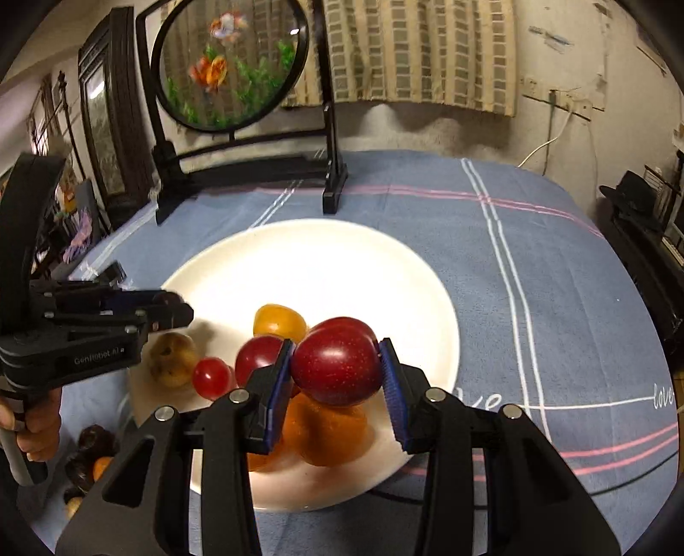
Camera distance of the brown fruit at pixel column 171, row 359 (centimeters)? 15.4 cm
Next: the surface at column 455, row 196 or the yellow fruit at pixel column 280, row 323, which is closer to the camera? The yellow fruit at pixel column 280, row 323
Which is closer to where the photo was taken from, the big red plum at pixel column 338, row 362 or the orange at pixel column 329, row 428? The big red plum
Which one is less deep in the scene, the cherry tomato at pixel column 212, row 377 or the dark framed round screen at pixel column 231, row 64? The cherry tomato
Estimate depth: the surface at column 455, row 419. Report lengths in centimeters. 6.2 cm
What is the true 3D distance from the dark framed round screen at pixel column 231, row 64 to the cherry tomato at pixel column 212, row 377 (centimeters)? 42.1 cm
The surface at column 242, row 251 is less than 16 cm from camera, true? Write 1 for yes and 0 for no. 0
